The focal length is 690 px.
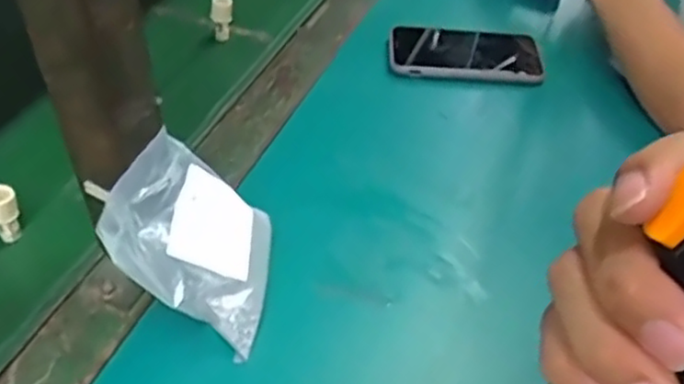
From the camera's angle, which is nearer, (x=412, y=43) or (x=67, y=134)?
(x=67, y=134)

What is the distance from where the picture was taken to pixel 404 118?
0.598 meters

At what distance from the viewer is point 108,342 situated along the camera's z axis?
42.3cm

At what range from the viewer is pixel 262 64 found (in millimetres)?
635

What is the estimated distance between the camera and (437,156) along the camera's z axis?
57.1 cm

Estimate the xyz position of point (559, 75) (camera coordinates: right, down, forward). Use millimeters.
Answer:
(209, -112, 662)

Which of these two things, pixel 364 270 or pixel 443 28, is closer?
pixel 364 270

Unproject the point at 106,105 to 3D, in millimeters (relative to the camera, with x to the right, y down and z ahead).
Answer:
(-123, -45, 360)

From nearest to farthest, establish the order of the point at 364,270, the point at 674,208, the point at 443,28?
the point at 674,208
the point at 364,270
the point at 443,28

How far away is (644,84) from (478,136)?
0.161 metres

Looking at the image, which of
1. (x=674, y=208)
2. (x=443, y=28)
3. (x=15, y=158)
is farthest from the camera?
(x=443, y=28)

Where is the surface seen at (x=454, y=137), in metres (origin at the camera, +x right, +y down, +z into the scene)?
(0.096, -0.047, 0.587)

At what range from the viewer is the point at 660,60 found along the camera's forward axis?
1.918 ft

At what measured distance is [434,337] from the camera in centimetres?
44.1

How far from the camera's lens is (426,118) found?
60.0 centimetres

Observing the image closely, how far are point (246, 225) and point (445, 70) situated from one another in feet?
0.902

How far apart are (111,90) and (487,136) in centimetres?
33.8

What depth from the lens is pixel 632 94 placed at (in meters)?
0.633

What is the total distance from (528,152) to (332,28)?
229 mm

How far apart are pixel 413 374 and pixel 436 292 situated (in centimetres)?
6.3

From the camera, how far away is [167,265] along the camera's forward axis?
1.284ft

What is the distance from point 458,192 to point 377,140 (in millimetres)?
83

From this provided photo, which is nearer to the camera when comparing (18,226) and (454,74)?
(18,226)
